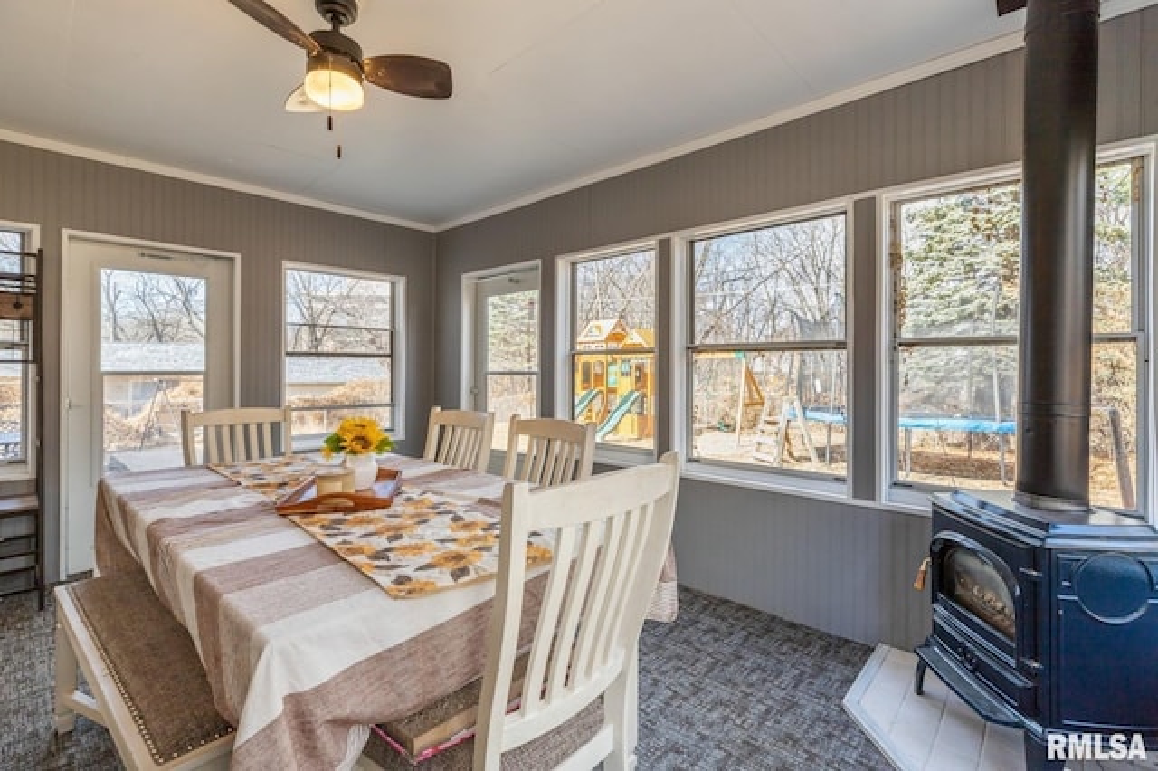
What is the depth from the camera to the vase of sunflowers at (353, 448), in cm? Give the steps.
Edge pixels: (329, 433), (375, 482)
Physical size across the line of sight ~ 23.0 cm
Apparent size = sqrt((375 - 329)**2 + (482 - 433)**2) = 67 px
Focal length ~ 530 px
Distance = focal length * physical size / apparent size = 530 * 23.0 / 67 = 181.9 cm
